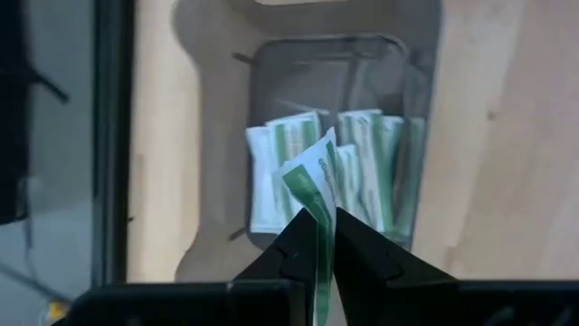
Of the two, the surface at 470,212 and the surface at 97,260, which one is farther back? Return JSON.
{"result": "surface at 97,260"}

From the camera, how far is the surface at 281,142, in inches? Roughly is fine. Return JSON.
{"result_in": 9}

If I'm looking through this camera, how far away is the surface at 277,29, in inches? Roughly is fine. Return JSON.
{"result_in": 8}

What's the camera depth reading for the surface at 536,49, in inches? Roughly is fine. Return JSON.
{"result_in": 7}

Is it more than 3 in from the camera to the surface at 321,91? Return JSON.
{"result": true}

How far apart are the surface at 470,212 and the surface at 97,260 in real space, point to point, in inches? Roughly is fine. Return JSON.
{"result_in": 14}

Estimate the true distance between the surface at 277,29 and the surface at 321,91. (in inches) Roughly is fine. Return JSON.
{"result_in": 2}

